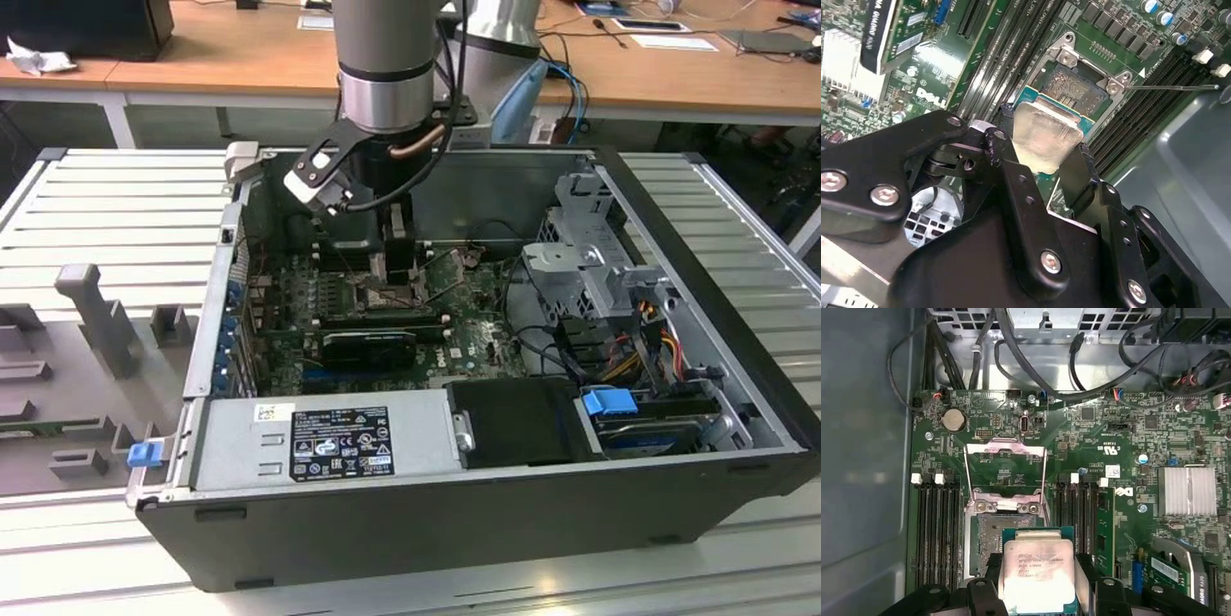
farther one between the spot at pixel (927, 134) and the cpu near (1046, 138):
the cpu near (1046, 138)
the spot at pixel (1148, 128) distance from viewpoint:
22 cm
the spot at pixel (971, 246) → the cpu near (1046, 138) length:
9 cm
which nearer the spot at pixel (1139, 184) vs the spot at pixel (971, 246):
the spot at pixel (971, 246)
the spot at pixel (1148, 128) ↔ the spot at pixel (1020, 273) distance:
20 cm
depth reading for the spot at pixel (1020, 273):
6 cm
